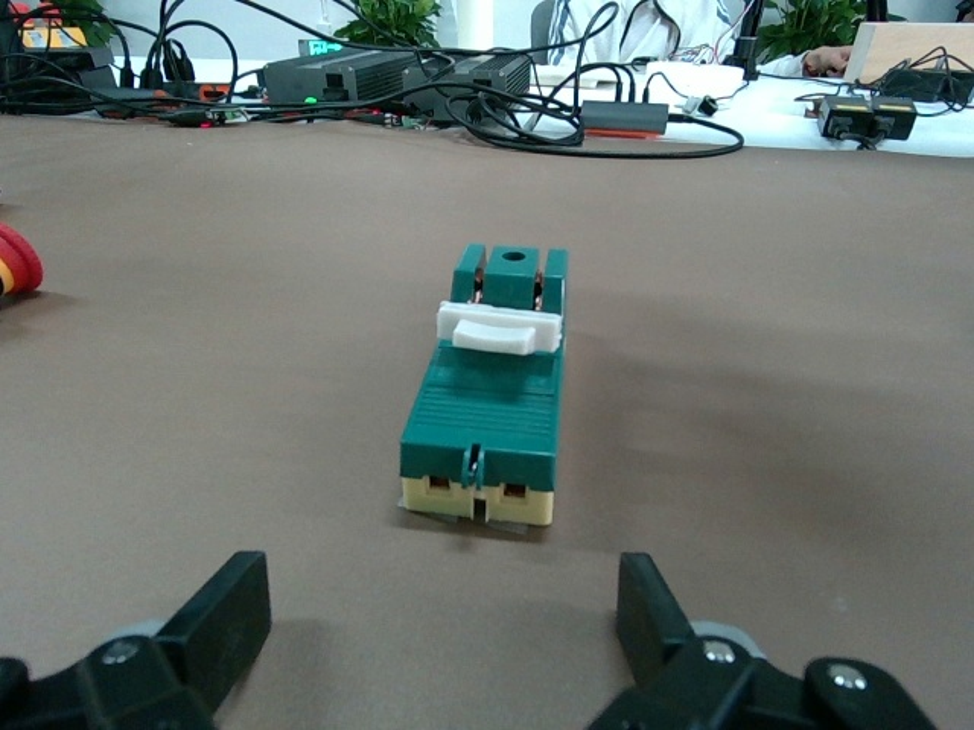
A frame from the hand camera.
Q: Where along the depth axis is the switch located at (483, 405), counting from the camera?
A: 17.4 centimeters.
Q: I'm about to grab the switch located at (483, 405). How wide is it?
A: 4.3 centimeters.
